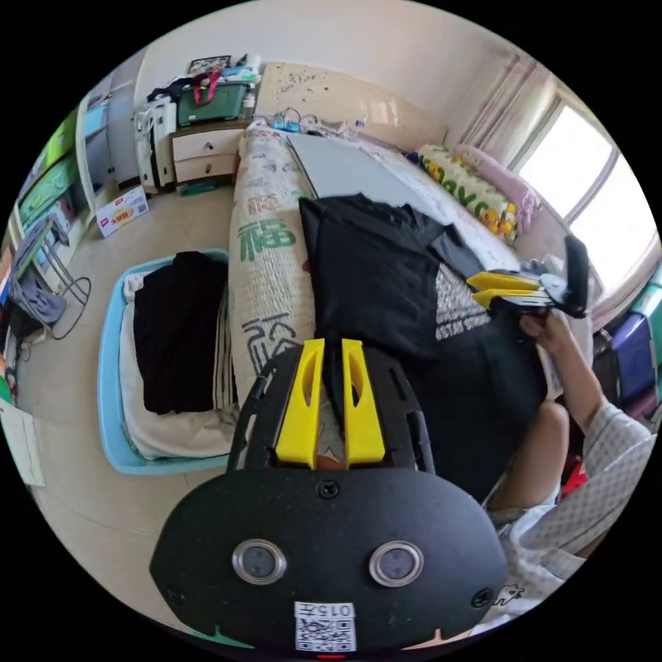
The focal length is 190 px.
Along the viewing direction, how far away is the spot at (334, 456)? 16.5 cm.
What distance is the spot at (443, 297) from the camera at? 30.2 cm.
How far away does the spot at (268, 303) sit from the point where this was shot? 22.8 cm.
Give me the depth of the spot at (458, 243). 43.9 cm.
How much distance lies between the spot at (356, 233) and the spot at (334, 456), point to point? 31.6 cm.
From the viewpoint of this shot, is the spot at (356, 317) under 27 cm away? Yes.
